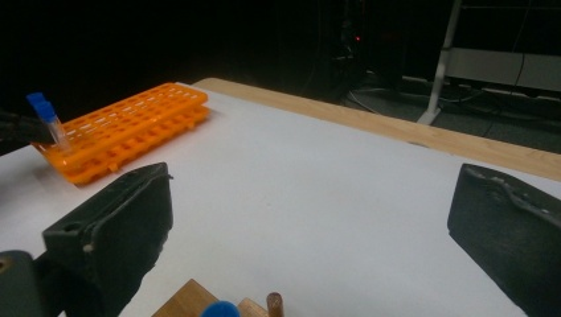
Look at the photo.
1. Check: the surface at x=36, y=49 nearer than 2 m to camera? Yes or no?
Yes.
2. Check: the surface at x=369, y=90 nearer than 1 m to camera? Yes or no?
No.
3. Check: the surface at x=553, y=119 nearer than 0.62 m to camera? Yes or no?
No.
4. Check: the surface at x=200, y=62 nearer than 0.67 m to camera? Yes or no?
No.
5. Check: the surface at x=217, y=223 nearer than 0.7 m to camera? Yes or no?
Yes.
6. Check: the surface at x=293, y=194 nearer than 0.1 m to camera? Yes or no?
No.
